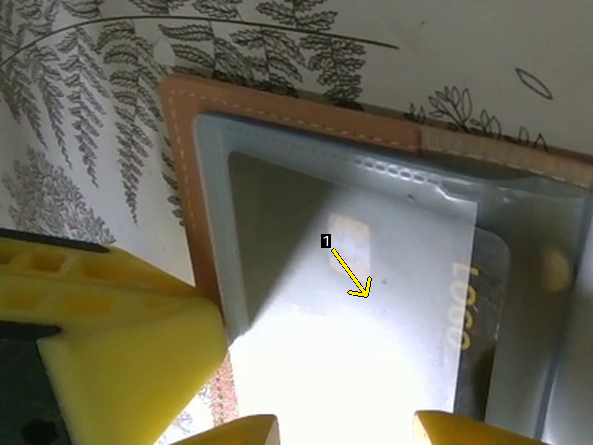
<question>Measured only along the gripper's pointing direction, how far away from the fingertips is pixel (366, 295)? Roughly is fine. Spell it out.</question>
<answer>two centimetres</answer>
